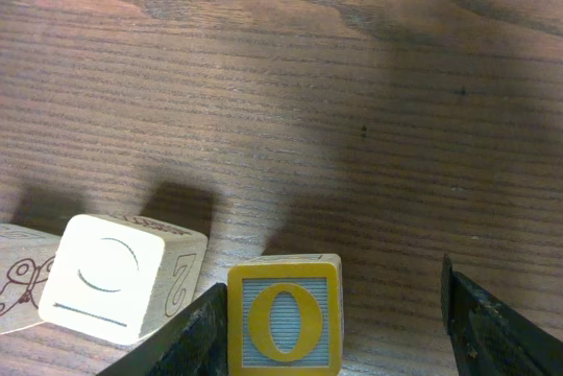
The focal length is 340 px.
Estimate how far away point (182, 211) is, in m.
0.124
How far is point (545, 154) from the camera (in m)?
0.118
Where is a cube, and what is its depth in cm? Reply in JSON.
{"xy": [28, 245], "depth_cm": 10.6}
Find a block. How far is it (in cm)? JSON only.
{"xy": [284, 287], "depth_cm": 9.0}
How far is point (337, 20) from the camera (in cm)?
12.9
